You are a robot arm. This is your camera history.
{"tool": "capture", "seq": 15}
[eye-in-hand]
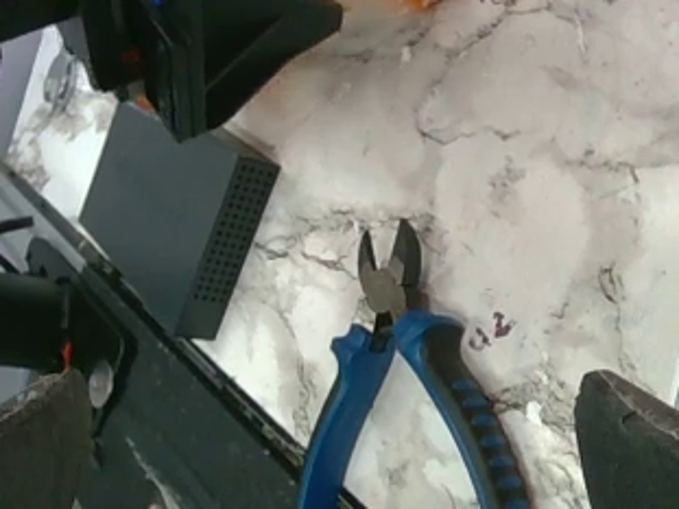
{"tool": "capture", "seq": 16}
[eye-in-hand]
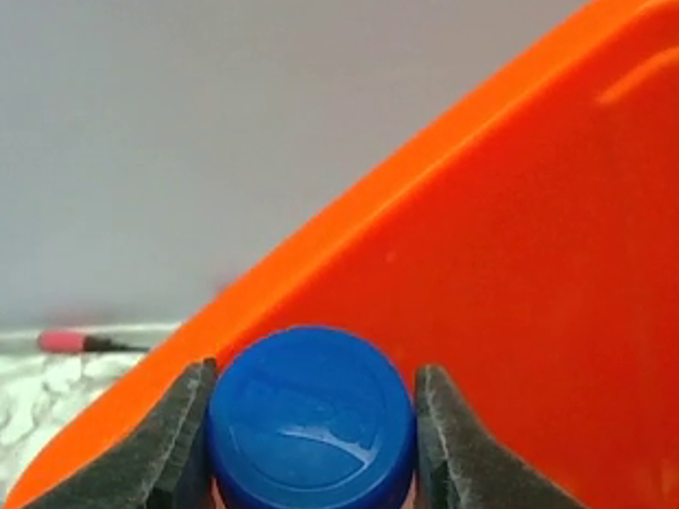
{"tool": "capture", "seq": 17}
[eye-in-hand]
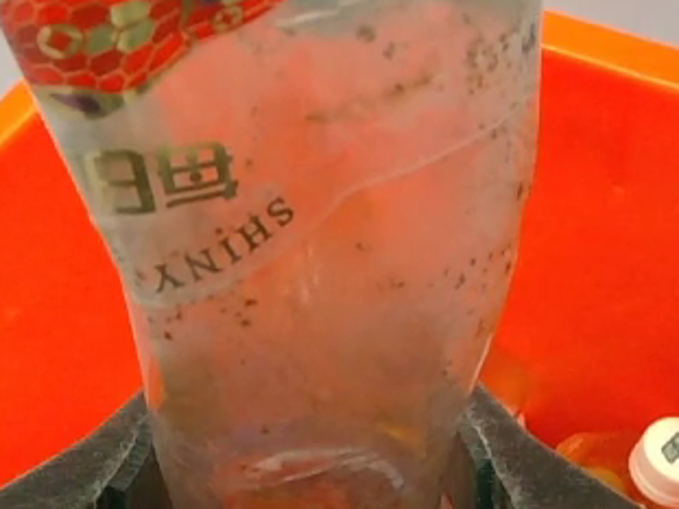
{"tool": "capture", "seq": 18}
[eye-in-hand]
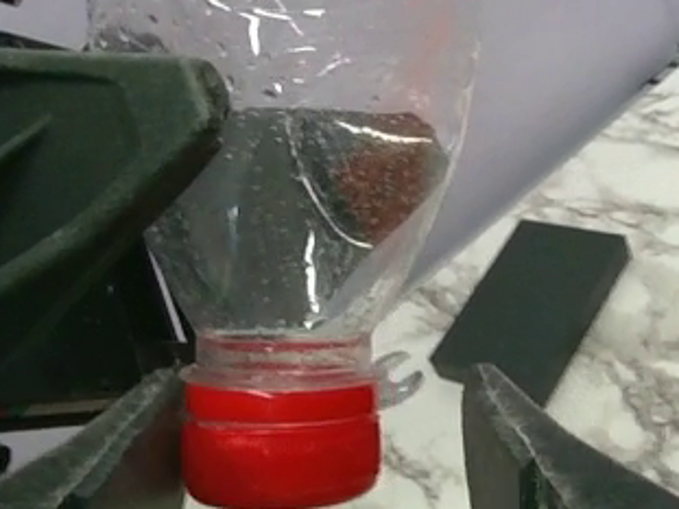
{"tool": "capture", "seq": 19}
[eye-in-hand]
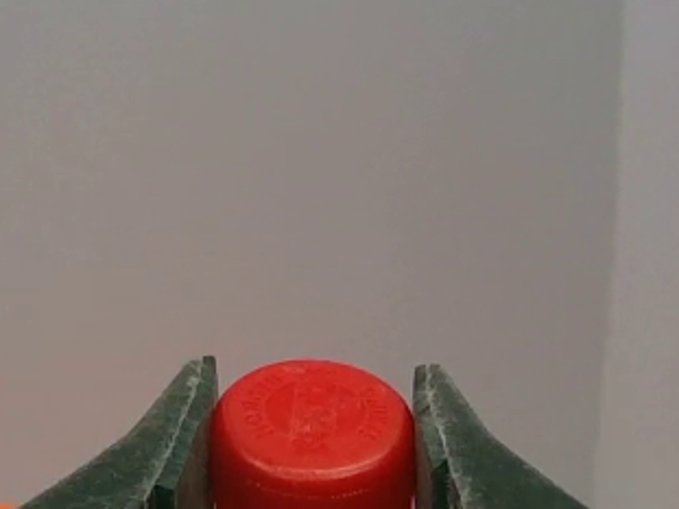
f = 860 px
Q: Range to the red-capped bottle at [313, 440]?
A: About 12.1 centimeters.
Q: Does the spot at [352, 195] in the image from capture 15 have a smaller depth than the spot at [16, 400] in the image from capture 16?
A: Yes.
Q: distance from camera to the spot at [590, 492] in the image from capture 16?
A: About 40.3 centimeters.
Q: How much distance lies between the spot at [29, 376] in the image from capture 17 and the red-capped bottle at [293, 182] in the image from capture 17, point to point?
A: About 28.4 centimeters.
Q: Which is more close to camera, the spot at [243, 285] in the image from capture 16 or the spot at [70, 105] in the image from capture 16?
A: The spot at [243, 285] in the image from capture 16.
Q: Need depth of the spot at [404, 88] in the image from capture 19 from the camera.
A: About 51.1 centimeters.
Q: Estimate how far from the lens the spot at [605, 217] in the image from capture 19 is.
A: About 61.5 centimeters.
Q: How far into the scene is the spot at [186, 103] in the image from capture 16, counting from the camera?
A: About 56.5 centimeters.
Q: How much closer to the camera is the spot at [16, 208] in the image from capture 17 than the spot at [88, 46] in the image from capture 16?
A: 23.9 centimeters.
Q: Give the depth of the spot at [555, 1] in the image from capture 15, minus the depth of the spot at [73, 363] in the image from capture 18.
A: 14.0 centimeters.
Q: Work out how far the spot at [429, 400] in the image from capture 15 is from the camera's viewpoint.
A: About 32.7 centimeters.
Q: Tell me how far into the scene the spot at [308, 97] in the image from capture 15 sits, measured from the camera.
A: About 42.4 centimeters.
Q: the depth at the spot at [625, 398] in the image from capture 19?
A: About 64.3 centimeters.
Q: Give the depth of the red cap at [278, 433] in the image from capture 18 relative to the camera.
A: About 12.4 centimeters.
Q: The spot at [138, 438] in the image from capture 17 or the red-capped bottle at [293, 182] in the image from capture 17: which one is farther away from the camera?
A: The spot at [138, 438] in the image from capture 17.
